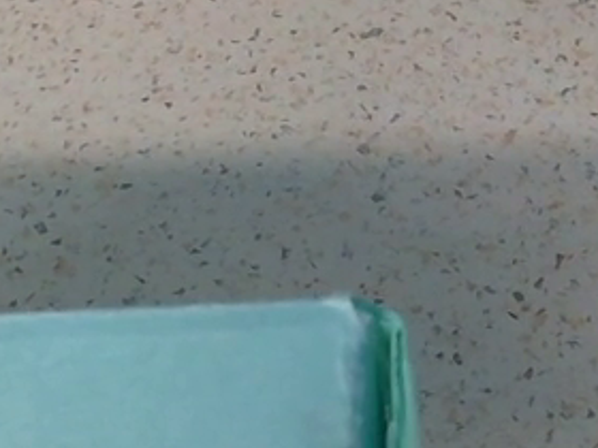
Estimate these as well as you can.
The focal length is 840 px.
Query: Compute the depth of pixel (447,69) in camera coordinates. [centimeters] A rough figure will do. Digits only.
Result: 26
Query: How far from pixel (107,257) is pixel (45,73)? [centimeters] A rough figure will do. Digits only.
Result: 8
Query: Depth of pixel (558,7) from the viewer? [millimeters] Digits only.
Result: 269
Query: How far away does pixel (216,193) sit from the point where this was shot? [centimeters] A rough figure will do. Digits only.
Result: 26
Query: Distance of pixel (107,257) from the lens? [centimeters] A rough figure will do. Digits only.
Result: 25
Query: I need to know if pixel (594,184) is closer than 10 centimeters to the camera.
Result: no
